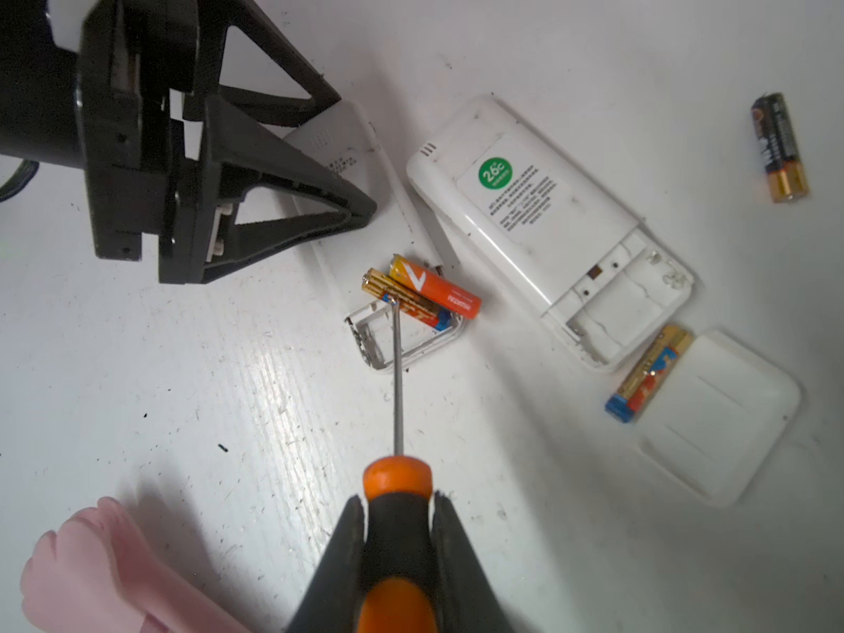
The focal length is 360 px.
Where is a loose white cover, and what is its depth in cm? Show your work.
Pixel: (717, 416)
Edges: (673, 477), (759, 355)
Apparent span = √((759 - 673)² + (477 - 355)²) = 149 px
True span ≈ 5.7 cm
Depth = focal length · true span / apparent span = 360 · 5.7 / 149 = 13.8 cm
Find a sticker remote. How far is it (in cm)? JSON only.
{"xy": [537, 214], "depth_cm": 15.3}
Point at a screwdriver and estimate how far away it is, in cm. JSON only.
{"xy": [397, 470], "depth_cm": 8.5}
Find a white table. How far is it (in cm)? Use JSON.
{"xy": [169, 411], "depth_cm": 19.5}
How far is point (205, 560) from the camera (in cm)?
17.7
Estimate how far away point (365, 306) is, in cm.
16.6
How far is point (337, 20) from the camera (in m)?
0.22
